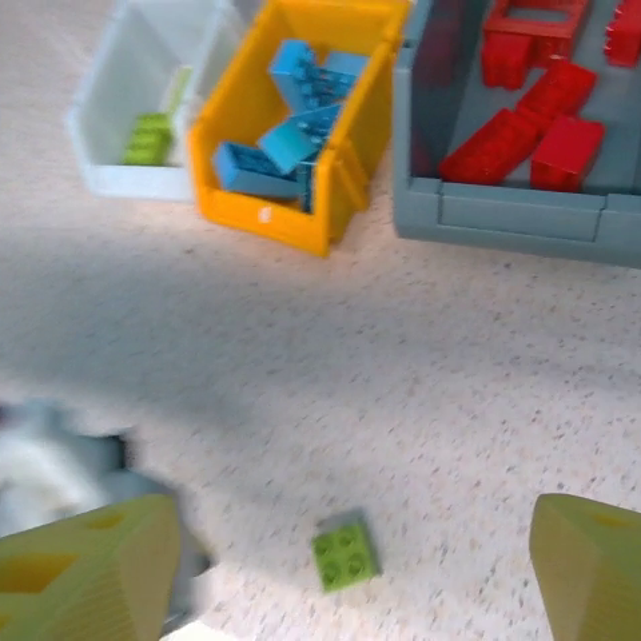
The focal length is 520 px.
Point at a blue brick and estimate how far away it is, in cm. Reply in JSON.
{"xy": [243, 167], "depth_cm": 38.4}
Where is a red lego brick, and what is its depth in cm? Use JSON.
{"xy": [564, 156], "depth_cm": 32.9}
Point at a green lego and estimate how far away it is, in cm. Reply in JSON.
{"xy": [345, 557], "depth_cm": 30.5}
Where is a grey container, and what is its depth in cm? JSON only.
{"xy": [608, 223], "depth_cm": 28.6}
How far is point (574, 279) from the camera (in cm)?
33.8
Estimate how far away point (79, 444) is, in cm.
14.8
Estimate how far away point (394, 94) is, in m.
0.30
